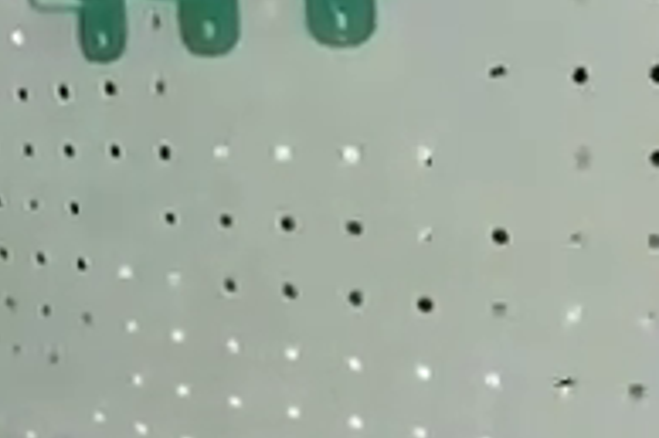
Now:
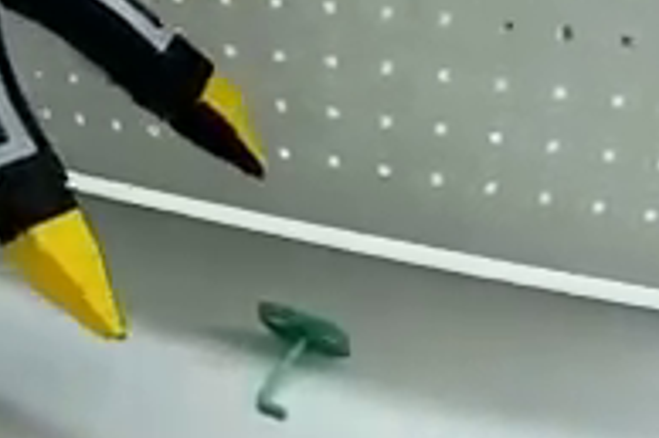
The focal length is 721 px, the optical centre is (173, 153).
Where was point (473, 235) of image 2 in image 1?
out of view
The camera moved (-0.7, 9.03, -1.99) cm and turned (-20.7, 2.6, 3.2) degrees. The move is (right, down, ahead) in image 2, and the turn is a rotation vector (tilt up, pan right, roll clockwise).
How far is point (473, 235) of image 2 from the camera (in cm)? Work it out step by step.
Same point in image 1: out of view, so can't triangulate
Estimated depth ≈ 32.2 cm
